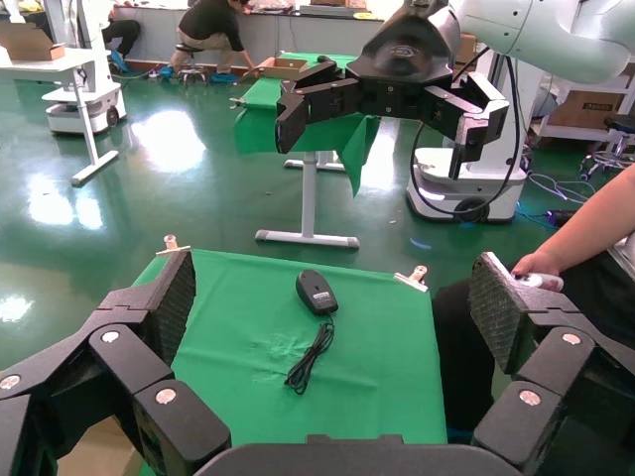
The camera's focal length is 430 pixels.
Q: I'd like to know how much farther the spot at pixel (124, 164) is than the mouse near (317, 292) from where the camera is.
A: Roughly 6.1 ft farther from the camera.
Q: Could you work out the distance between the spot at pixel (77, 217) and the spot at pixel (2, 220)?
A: About 1.2 ft apart.
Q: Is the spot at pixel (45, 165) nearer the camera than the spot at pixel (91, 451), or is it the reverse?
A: Going with the spot at pixel (91, 451).
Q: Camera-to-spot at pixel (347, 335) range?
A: The spot at pixel (347, 335) sits about 2.5 ft away.
